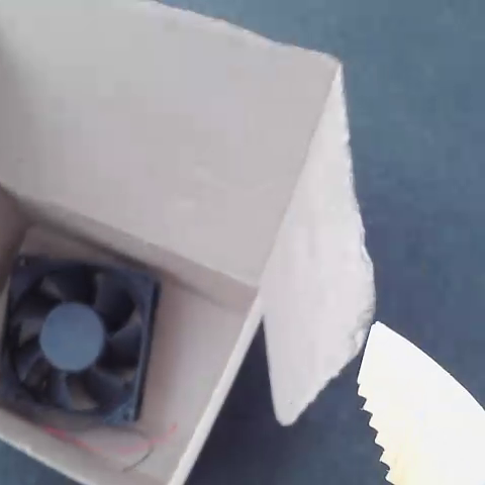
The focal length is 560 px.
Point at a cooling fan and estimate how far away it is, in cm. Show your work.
Location: (77, 338)
Edges: (68, 412), (87, 263)
Size in the image = √((87 - 68)² + (412 - 263)²) = 150 px
Physical size ≈ 9.5 cm
Distance = focal length × physical size / size in the image = 560 × 9.5 / 150 = 35.5 cm
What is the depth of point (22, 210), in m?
0.35
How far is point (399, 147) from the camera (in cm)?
38.5
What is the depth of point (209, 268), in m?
0.28
